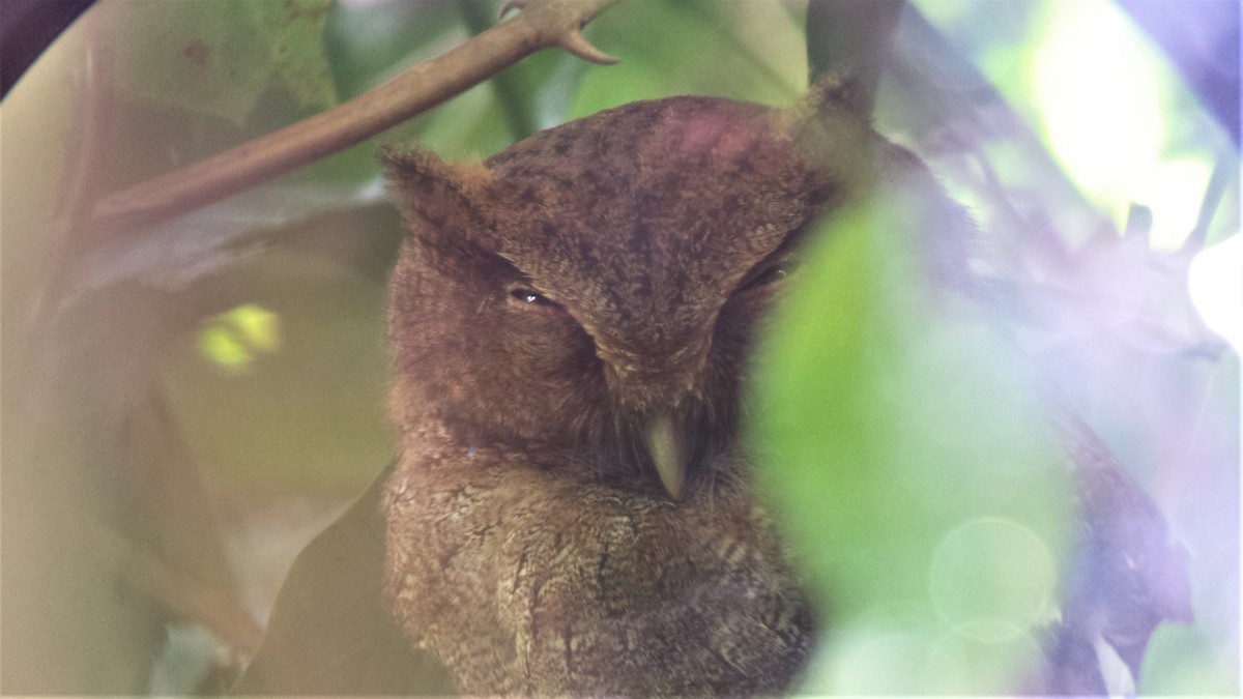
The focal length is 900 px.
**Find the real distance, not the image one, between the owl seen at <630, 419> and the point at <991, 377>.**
4.6 cm

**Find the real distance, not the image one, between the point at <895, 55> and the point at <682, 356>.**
4.9 cm

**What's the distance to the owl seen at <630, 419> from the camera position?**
11.6 cm

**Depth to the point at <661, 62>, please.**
11.7 cm

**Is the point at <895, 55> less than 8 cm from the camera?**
Nope

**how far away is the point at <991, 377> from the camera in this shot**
11.5 cm

